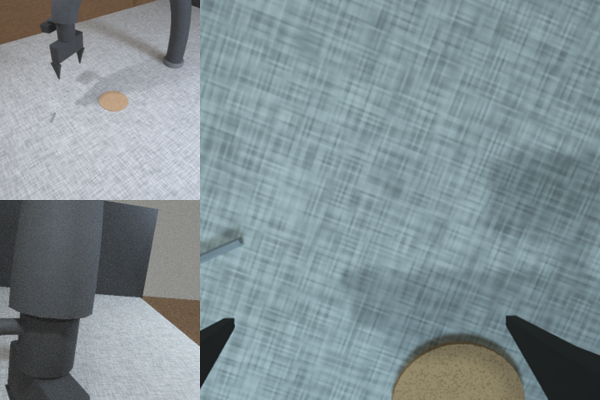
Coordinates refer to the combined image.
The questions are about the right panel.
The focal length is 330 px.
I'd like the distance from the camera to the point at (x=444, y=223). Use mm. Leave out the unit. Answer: 248
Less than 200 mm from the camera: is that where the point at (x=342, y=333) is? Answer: No
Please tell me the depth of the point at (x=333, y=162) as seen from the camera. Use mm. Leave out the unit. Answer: 235
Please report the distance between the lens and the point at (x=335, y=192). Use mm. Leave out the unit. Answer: 238
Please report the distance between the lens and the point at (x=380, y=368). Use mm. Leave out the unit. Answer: 258
